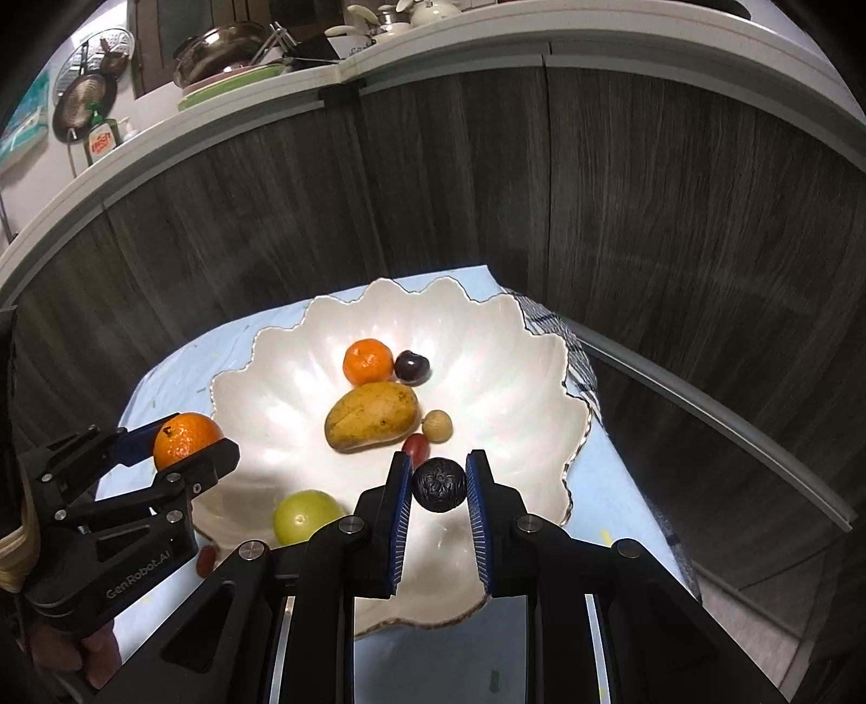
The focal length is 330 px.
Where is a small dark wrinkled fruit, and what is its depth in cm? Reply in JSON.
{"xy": [440, 483], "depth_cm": 10.6}
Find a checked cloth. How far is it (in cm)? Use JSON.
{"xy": [579, 358], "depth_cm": 29.8}
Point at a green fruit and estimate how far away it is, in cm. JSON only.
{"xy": [304, 516], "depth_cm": 17.0}
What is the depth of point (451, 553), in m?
0.18
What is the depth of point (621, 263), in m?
0.30
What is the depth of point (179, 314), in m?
0.42
